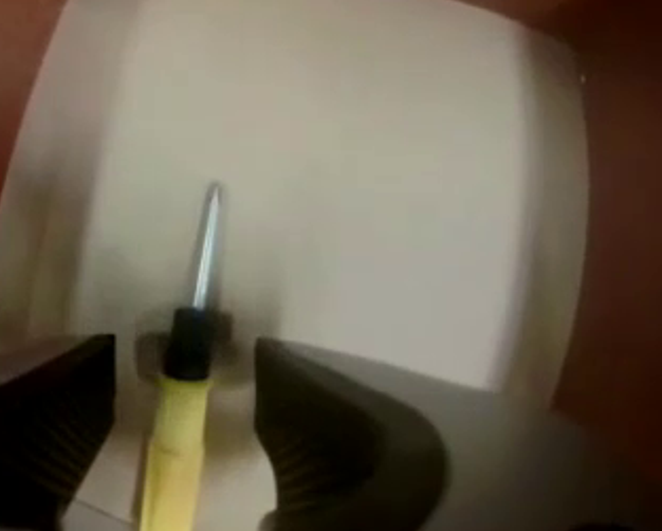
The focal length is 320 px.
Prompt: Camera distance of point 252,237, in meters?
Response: about 0.117 meters

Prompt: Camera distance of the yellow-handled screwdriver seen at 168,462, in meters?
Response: about 0.095 meters

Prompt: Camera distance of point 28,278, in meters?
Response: about 0.100 meters

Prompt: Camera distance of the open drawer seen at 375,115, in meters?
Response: about 0.124 meters

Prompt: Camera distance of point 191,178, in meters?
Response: about 0.111 meters

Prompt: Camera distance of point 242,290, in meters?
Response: about 0.118 meters

